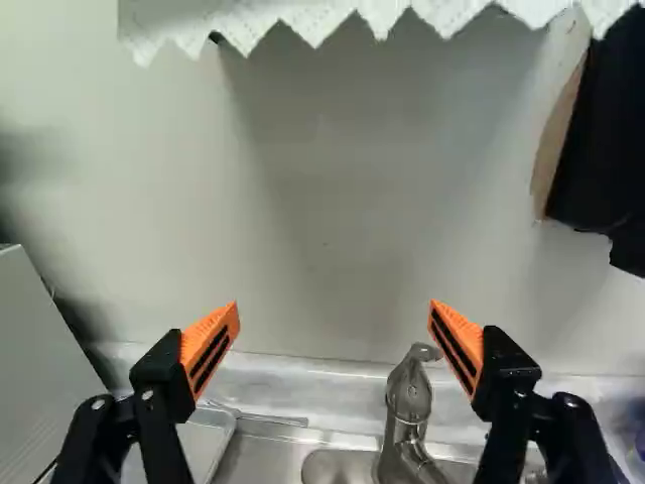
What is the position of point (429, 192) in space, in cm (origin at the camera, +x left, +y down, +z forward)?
(-11.1, -6.8, 27.1)

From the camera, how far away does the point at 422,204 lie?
0.278 metres

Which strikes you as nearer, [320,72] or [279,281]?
[320,72]

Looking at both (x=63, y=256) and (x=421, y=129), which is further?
(x=63, y=256)

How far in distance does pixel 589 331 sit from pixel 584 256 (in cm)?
12.1

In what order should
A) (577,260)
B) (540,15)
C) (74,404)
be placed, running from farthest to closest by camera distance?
(74,404) → (577,260) → (540,15)

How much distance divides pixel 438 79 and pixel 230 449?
548 millimetres

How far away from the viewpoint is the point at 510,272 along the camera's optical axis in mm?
299

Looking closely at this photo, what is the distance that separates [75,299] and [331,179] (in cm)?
50.3

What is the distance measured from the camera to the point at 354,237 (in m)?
0.305

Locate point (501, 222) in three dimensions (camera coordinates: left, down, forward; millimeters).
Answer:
(-196, -34, 275)

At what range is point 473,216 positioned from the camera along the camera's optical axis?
0.907 ft

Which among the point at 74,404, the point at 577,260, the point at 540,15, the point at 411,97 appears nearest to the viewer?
the point at 540,15

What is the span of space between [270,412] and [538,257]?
1.514 feet

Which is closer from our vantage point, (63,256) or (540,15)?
(540,15)

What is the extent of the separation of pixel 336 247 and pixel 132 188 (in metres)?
0.279

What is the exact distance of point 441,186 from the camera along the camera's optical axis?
10.50 inches

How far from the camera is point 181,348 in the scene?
125 millimetres

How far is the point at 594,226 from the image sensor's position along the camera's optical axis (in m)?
0.217

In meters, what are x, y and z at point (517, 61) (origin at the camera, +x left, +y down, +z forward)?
(-0.170, -0.174, 0.213)

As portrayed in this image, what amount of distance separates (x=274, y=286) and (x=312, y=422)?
0.242m

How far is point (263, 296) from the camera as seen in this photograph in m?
0.362

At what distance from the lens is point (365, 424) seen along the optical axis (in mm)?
391
